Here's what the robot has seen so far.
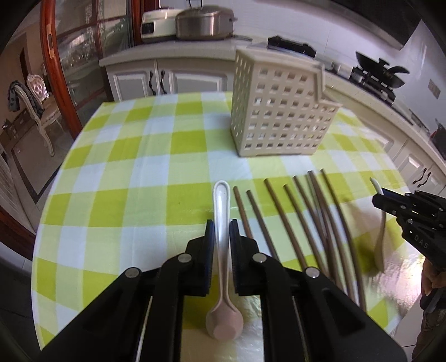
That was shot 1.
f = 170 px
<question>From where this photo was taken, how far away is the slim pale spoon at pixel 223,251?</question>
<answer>11.9 centimeters</answer>
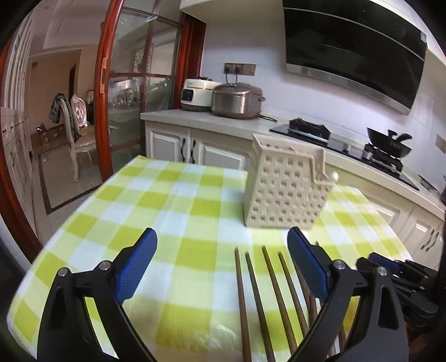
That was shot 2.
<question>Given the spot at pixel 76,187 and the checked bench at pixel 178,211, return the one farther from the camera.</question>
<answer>the spot at pixel 76,187</answer>
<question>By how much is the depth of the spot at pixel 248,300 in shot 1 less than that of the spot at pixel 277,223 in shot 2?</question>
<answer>15.3 centimeters</answer>
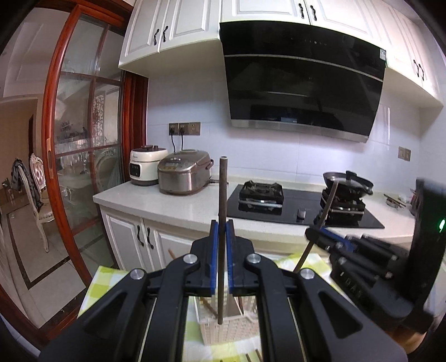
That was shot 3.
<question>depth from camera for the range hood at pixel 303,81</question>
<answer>69.0 centimeters</answer>
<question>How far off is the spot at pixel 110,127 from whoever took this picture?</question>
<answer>106.7 centimeters</answer>
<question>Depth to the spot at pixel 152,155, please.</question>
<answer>99.5 centimeters</answer>
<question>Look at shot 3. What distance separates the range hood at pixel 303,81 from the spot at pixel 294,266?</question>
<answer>84.5 centimeters</answer>
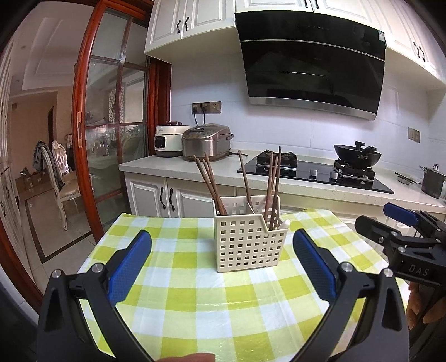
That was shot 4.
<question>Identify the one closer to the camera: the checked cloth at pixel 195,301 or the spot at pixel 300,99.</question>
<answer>the checked cloth at pixel 195,301</answer>
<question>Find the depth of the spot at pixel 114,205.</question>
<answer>113.4 centimeters</answer>
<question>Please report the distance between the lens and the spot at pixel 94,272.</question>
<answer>6.1 centimeters</answer>
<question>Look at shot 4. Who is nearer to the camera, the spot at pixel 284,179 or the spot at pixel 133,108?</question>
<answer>the spot at pixel 284,179</answer>
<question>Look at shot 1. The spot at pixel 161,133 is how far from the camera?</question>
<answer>28.0 centimeters</answer>
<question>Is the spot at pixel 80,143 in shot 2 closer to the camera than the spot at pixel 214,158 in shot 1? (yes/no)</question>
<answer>no</answer>
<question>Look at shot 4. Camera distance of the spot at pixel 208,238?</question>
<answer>45.6 centimeters</answer>
